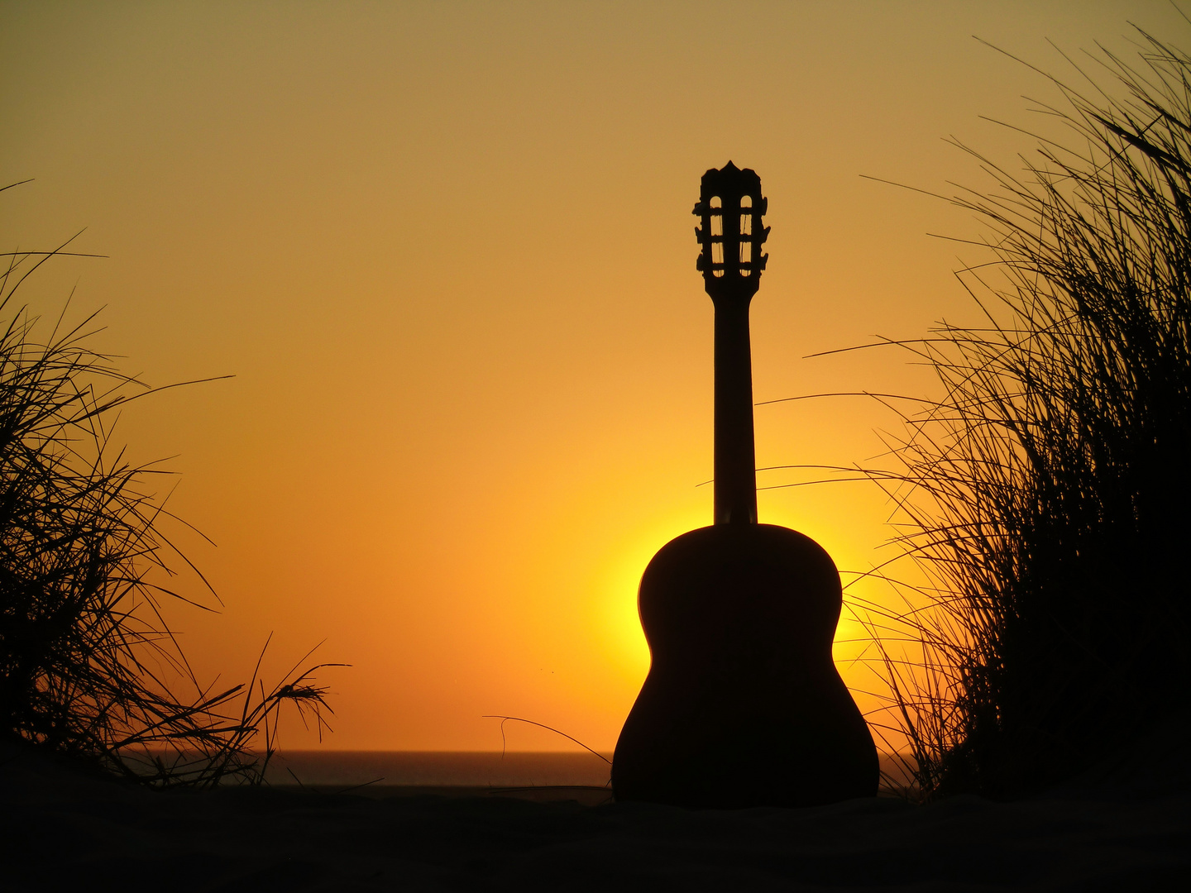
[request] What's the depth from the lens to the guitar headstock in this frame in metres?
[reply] Approximately 2.12 meters.
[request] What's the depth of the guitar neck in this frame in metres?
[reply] About 2.01 meters.
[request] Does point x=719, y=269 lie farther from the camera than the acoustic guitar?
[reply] Yes.
